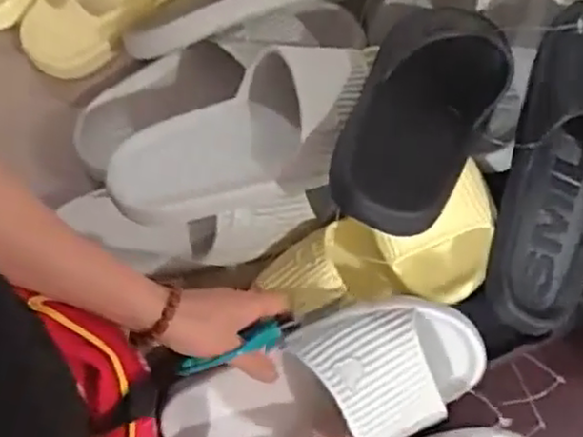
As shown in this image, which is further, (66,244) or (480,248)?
(480,248)

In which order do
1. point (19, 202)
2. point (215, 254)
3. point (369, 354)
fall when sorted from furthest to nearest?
1. point (215, 254)
2. point (369, 354)
3. point (19, 202)

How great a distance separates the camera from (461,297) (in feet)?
1.783

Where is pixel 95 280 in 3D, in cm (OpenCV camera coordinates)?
(-13.3, 4.3, 47.0)

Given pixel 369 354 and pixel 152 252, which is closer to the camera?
pixel 369 354

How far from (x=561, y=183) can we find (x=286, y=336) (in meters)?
0.262

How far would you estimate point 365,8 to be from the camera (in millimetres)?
663

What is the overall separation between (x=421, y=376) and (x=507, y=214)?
14.8cm

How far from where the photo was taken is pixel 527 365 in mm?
598

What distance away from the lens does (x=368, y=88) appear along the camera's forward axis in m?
0.529

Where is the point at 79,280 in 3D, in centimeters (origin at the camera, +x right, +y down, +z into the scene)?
(-14.4, 4.3, 46.9)

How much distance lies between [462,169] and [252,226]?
0.611 ft

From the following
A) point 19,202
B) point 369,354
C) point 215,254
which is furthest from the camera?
point 215,254

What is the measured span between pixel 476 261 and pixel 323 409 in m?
0.176

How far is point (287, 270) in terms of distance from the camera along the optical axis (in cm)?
57.6

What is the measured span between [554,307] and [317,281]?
0.192m

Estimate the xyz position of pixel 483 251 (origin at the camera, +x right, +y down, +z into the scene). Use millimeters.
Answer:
(159, 28, 547)

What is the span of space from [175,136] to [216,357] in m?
0.177

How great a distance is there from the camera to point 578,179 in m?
0.560

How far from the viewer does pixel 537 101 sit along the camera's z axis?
1.630ft

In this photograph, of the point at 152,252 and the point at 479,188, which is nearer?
the point at 479,188

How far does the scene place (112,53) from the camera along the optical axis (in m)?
0.652
